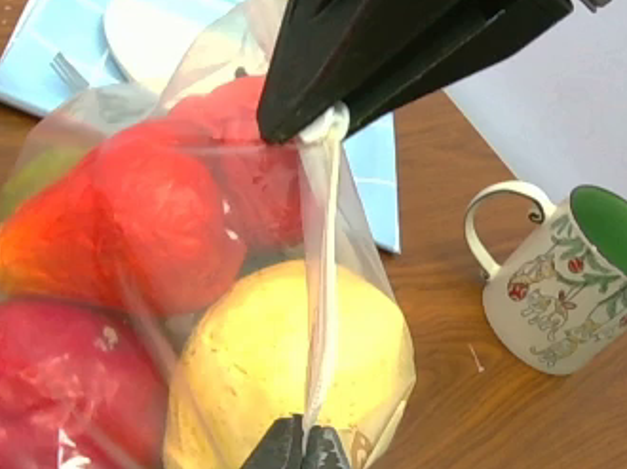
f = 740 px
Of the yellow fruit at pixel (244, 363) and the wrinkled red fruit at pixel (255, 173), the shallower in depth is the yellow fruit.
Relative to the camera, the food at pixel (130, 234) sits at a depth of 20.0 cm.
